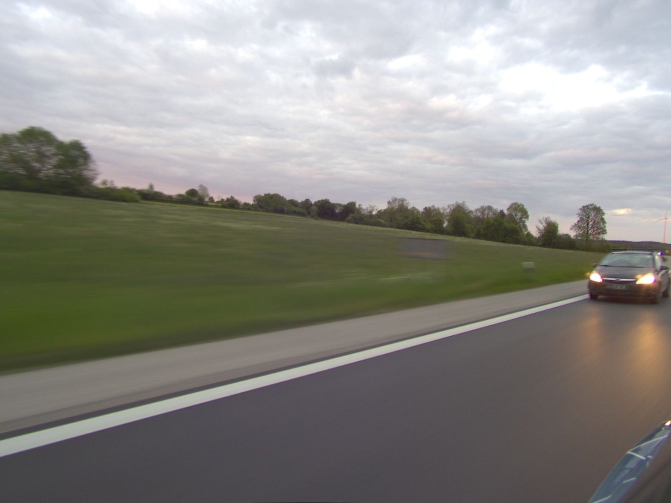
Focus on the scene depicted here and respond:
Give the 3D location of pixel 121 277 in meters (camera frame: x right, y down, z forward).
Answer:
(-7.47, 0.87, 14.06)

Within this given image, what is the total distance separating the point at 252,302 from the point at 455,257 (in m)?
30.9

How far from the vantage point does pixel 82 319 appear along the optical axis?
6891mm

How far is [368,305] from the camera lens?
10025 millimetres

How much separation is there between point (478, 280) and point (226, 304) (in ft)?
32.5

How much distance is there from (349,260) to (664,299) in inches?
646

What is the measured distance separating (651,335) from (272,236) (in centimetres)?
3405

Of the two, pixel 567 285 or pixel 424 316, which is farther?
pixel 567 285

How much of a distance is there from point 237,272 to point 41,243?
11481 mm

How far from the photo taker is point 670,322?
8.90 meters

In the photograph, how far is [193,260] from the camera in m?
21.5

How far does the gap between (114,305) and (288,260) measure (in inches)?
612

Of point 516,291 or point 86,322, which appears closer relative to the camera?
point 86,322

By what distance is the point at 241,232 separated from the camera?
140 ft

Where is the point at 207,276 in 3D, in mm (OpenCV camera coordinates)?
(-5031, 935, 16012)

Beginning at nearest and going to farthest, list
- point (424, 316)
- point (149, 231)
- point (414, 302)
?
point (424, 316) → point (414, 302) → point (149, 231)

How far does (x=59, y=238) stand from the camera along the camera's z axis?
76.8ft

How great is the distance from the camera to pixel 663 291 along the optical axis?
498 inches

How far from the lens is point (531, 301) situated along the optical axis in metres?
12.2

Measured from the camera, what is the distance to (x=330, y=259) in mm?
26850

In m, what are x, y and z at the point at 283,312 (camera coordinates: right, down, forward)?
(-1.16, 1.28, 9.08)

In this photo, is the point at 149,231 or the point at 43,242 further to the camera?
the point at 149,231

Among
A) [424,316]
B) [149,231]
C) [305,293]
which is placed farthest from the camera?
[149,231]
